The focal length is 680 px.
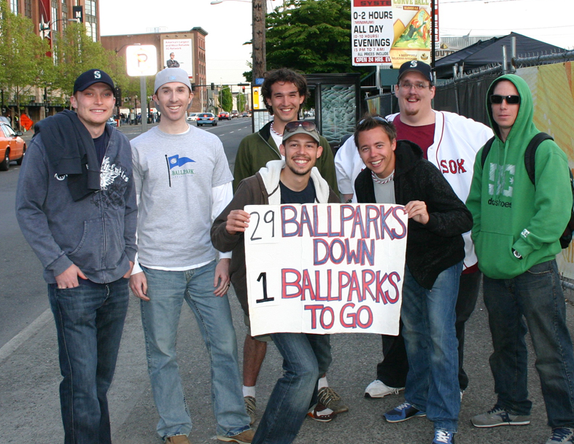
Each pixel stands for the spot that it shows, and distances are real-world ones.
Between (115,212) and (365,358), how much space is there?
8.46 ft

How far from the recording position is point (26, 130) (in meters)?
53.3

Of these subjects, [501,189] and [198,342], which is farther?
[198,342]

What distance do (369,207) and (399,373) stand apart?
1.53 meters

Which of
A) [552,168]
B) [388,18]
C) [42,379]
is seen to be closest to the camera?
[552,168]

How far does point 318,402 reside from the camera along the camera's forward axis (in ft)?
14.1

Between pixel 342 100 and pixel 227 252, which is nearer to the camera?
pixel 227 252

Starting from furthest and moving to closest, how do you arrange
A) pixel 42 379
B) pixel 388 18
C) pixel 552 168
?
pixel 388 18 → pixel 42 379 → pixel 552 168

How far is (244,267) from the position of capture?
3.72 metres

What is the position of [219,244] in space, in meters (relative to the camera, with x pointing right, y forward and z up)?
(-0.35, 3.57, -0.12)

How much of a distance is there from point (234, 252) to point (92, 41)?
69438 mm

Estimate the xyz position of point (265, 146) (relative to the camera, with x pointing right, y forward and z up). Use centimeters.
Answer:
(-14, 441, 48)

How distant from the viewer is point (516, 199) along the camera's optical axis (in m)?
3.58

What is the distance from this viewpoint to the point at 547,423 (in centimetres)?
391

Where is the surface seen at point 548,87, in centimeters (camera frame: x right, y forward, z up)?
(222, 576, 114)

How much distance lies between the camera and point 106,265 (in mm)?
3428

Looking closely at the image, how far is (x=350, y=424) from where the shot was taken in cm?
415

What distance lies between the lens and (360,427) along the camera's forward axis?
4099 millimetres

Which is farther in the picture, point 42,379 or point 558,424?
point 42,379

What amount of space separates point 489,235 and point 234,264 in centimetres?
141

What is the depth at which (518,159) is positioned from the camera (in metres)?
3.59

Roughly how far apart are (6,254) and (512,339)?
8.21 m

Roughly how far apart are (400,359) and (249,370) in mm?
1019
